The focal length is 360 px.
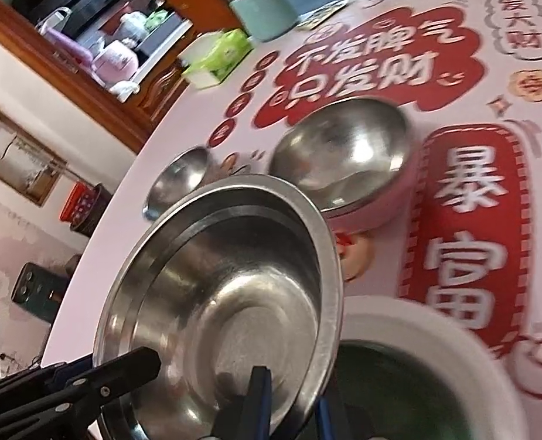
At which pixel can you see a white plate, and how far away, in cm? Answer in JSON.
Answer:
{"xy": [484, 367], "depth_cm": 15.8}

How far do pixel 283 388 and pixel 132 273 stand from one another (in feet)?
0.36

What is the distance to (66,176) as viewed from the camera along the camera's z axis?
1.61 metres

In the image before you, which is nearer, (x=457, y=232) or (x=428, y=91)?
(x=457, y=232)

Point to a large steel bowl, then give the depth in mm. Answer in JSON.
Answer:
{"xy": [226, 314], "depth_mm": 194}

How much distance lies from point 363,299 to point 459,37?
37.2 centimetres

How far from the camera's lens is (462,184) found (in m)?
0.26

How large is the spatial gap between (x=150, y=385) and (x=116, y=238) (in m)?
0.47

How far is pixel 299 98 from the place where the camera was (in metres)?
0.48

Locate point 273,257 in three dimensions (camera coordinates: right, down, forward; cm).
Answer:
(0.1, 1.9, 18.2)

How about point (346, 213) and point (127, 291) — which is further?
point (346, 213)

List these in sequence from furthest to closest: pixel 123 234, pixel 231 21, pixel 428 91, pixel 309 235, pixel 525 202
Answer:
pixel 231 21
pixel 123 234
pixel 428 91
pixel 525 202
pixel 309 235

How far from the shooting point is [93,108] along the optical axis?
4.365ft

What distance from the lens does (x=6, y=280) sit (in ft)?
4.72

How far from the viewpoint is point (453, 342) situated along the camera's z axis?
17.7cm

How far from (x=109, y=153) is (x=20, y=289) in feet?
2.55

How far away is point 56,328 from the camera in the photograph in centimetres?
57.7

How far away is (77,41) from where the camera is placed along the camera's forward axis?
167.7 centimetres

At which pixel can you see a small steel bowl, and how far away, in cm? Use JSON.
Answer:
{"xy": [179, 180], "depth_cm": 44.4}

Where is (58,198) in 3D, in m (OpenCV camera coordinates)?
(-1.074, -0.150, 1.597)

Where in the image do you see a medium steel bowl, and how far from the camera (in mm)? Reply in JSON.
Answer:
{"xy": [343, 156], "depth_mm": 287}
